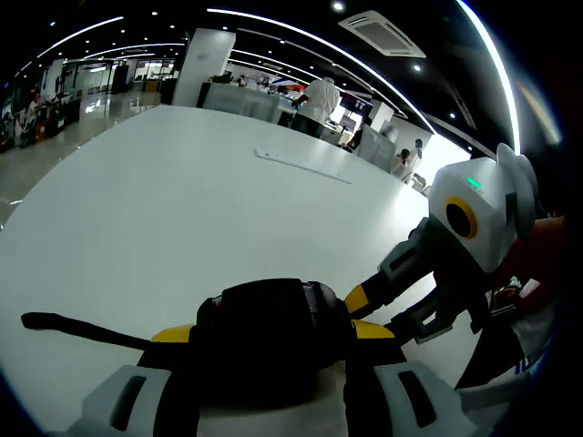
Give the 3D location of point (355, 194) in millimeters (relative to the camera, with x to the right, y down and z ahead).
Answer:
(174, -86, 426)

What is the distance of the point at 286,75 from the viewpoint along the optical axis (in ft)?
14.63

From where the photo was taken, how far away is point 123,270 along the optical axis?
0.13 meters

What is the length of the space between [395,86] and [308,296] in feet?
18.83

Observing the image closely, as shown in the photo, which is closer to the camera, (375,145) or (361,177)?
(361,177)

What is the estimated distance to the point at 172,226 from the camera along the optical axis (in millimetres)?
187

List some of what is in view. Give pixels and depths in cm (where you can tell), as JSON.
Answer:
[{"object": "black tape measure", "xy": [272, 319], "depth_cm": 7.2}, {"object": "thin black strap", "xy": [73, 329]}]

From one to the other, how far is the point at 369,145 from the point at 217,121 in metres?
1.29

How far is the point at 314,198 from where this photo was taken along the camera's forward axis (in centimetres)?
33.5

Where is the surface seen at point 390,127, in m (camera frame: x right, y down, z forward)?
(3.085, -2.933, 4.280)

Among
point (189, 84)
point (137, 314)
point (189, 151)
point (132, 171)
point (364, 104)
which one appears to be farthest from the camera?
point (364, 104)

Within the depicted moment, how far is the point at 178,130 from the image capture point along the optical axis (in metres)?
0.40

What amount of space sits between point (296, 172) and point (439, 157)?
5.92 meters

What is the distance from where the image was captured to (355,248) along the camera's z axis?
0.27 metres

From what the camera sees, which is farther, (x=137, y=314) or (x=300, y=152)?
(x=300, y=152)

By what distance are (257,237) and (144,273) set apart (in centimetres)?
12.9

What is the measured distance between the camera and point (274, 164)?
392 mm

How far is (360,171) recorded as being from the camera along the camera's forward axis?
2.042 feet
